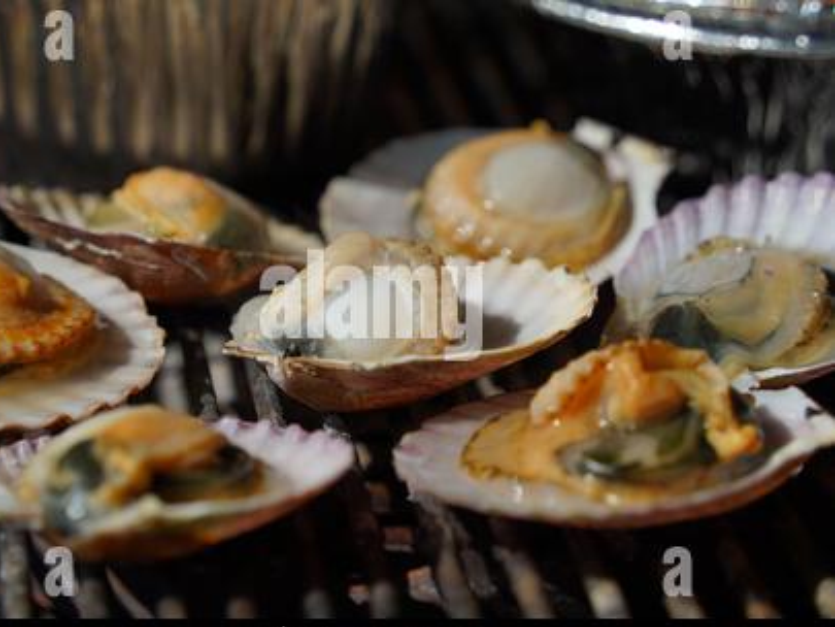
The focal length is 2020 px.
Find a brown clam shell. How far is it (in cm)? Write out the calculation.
Pixel: (438, 374)
Edge pixels: (285, 390), (594, 295)
Span in the image = sqrt((594 - 285)^2 + (390 - 295)^2) = 323 px
Actual span ≈ 7.6 cm
Depth = focal length * actual span / span in the image = 2020 * 7.6 / 323 = 47.5 cm
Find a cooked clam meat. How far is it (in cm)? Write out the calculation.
Pixel: (623, 427)
Edge pixels: (464, 448), (749, 413)
Span in the image = sqrt((749 - 464)^2 + (448 - 413)^2) = 287 px
Actual span ≈ 6.2 cm
Depth = focal length * actual span / span in the image = 2020 * 6.2 / 287 = 43.6 cm
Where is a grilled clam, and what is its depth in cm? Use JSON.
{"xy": [159, 481], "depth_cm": 41.9}
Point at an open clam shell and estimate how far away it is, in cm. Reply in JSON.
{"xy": [184, 520], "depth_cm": 40.8}
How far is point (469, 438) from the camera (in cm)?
45.5
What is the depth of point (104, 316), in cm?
50.8
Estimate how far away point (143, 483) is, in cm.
41.5
